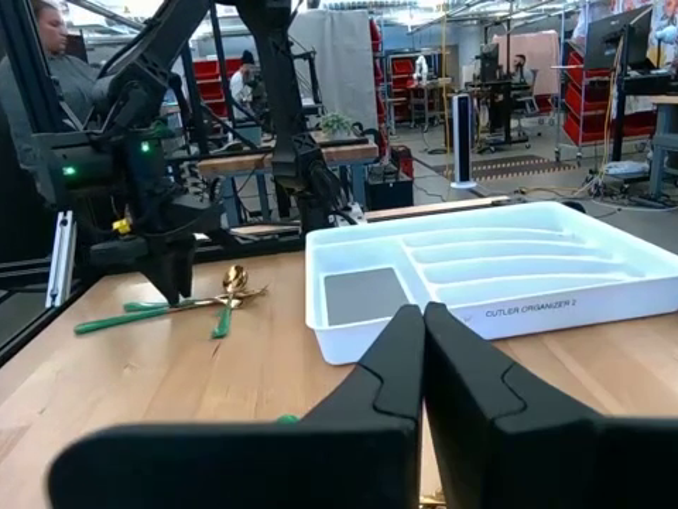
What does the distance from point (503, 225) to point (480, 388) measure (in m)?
0.654

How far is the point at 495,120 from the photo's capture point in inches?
194.56

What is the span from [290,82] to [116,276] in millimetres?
408

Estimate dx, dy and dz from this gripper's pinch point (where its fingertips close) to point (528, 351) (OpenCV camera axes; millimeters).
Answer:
(158, 72, 309)

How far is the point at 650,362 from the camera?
0.375m

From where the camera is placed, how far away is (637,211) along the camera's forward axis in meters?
3.378

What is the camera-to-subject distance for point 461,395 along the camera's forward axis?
0.229 ft

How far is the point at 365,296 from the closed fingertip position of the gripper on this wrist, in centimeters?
45.5

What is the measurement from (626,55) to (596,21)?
35.8cm

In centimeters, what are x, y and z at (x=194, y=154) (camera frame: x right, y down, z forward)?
(-61.3, -42.6, 201.9)

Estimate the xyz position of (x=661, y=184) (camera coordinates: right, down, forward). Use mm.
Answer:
(2521, -547, 3376)

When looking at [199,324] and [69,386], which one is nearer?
[69,386]

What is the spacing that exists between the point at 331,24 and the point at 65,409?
12.192 feet

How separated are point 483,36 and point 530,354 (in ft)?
16.616

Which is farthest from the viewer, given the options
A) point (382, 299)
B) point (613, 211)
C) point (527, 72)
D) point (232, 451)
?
point (527, 72)

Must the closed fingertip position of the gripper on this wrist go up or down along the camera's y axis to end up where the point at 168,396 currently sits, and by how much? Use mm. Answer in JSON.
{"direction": "down", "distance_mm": 110}

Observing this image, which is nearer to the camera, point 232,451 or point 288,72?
point 232,451

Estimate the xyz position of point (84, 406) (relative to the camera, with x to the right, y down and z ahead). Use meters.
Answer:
(-0.228, 0.137, 0.432)

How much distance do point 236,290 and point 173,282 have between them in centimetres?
8.1

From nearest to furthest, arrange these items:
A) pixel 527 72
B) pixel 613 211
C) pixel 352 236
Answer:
pixel 352 236 < pixel 613 211 < pixel 527 72

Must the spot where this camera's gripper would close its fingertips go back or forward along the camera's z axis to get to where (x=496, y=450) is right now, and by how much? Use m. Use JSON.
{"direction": "back", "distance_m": 0.051}

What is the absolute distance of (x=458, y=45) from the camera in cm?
474.3

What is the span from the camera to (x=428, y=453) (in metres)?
0.320

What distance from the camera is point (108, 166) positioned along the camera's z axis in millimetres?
530

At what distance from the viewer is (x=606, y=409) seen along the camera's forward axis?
1.092 feet

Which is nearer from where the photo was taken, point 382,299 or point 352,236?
point 382,299

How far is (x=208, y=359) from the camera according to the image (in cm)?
47.9
